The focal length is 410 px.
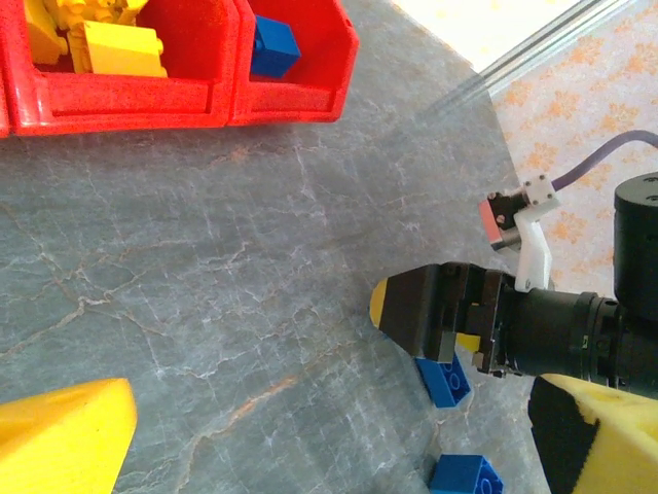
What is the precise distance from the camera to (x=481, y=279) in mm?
254

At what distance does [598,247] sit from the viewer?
25.16 inches

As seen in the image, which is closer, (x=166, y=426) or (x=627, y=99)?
(x=166, y=426)

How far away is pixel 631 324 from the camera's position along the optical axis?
0.211 metres

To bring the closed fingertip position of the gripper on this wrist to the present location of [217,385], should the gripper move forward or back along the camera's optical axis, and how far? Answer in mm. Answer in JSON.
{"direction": "forward", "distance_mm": 142}

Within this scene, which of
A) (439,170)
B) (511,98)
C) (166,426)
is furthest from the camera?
(511,98)

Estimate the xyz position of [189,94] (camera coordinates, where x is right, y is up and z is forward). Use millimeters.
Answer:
(-80, 92, 241)

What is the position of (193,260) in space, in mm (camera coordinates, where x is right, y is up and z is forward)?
(-81, -8, 252)

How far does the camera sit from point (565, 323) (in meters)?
0.234

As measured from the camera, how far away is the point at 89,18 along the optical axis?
22.6 centimetres

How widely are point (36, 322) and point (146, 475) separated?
91mm

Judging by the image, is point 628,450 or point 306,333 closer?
point 628,450

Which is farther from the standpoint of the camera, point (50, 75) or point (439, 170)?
point (439, 170)

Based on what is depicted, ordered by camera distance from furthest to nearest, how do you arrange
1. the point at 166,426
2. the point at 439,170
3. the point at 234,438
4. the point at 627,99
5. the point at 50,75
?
the point at 627,99, the point at 439,170, the point at 234,438, the point at 166,426, the point at 50,75

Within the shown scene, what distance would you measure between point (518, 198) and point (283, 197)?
17.1 cm

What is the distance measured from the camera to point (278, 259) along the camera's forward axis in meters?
0.296

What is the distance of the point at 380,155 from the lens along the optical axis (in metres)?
0.437

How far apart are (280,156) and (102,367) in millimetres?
204

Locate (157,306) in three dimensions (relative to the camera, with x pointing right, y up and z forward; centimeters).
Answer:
(-9.4, -3.3, 22.9)

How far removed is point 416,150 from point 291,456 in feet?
1.225

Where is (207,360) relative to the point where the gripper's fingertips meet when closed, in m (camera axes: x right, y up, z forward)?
(-0.070, -0.031, 0.143)

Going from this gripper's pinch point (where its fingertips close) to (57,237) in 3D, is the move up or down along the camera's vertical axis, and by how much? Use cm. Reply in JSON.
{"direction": "up", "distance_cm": 4.0}

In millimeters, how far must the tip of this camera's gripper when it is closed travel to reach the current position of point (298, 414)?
186

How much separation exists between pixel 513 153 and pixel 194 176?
26.77 inches

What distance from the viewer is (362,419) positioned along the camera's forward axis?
296 millimetres

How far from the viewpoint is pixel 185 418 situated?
21.8 cm

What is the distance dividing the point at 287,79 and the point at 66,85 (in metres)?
0.215
